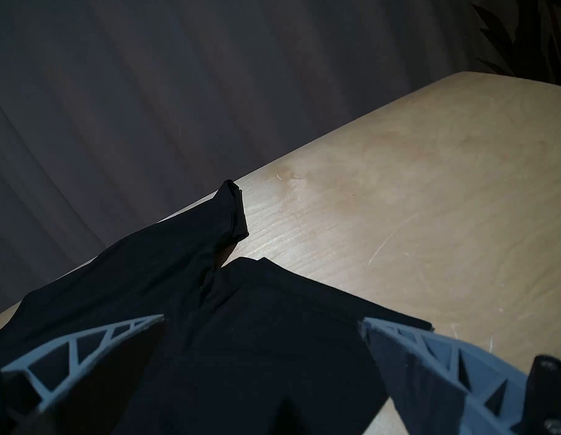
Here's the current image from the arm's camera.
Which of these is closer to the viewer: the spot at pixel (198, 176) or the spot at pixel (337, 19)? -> the spot at pixel (337, 19)
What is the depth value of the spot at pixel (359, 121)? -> 48.3 cm
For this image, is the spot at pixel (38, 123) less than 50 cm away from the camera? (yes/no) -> no
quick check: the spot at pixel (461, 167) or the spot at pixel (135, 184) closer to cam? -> the spot at pixel (461, 167)
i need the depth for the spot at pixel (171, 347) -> 21.9 cm
